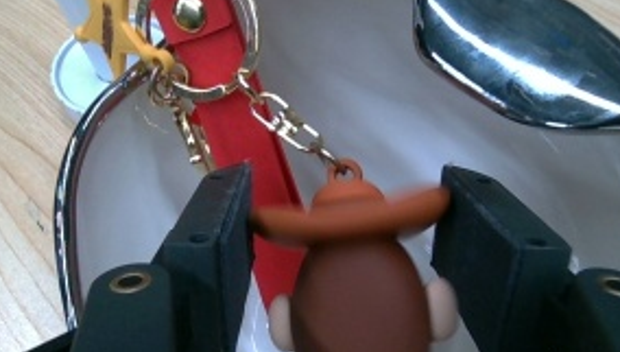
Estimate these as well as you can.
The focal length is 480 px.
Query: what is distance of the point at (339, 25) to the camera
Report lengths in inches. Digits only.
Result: 4.5
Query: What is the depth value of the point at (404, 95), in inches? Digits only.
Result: 5.2
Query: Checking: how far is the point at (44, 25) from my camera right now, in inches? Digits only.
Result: 9.6
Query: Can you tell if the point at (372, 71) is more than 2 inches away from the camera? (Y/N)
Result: Y.
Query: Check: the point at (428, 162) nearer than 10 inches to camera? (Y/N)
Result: Y.
